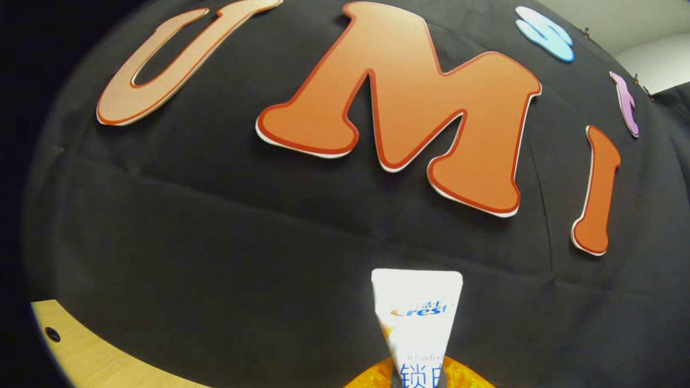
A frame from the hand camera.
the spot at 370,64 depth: 33.8 cm.
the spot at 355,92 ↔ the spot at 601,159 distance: 56.4 cm.
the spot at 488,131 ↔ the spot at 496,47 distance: 23.9 cm.
